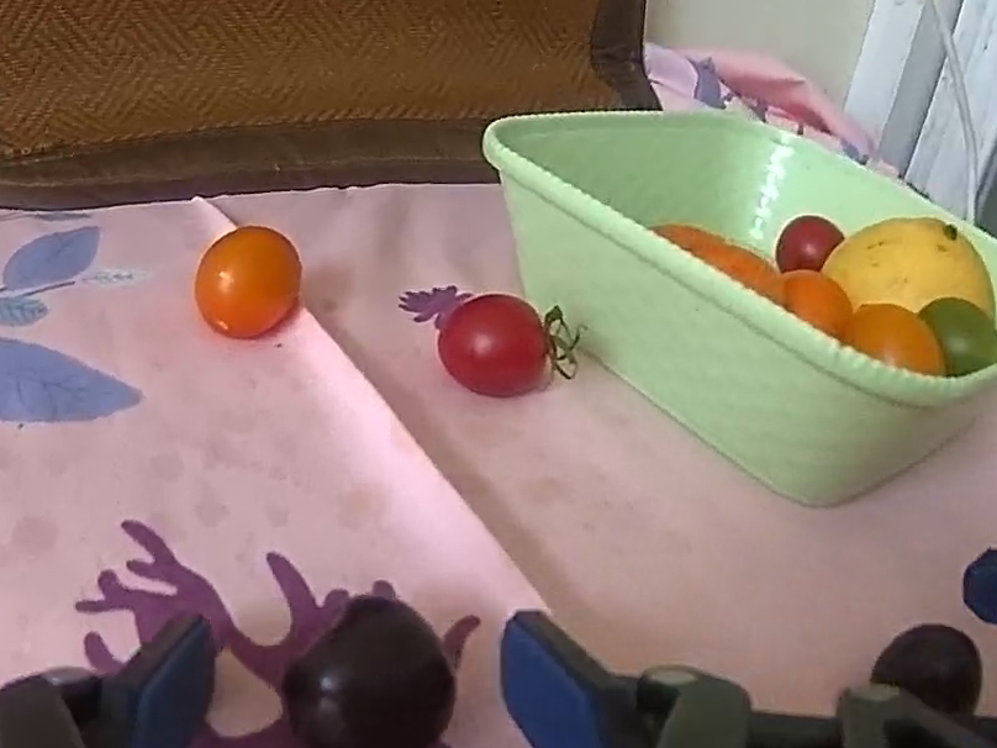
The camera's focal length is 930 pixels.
Distance of the red tomato @ 492,346 relative to the small orange fruit @ 248,282? Answer: 2.7 in
Do you know how wide the red tomato @ 492,346 is? Answer: 1.2 in
The small orange fruit @ 248,282 less wide than 0.6 in? Reply YES or NO. Answer: NO
When you look at this photo, can you tell me which of the two, the red tomato @ 492,346 or the dark plum @ 372,683, is positioned farther away from the camera that took it? Answer: the red tomato
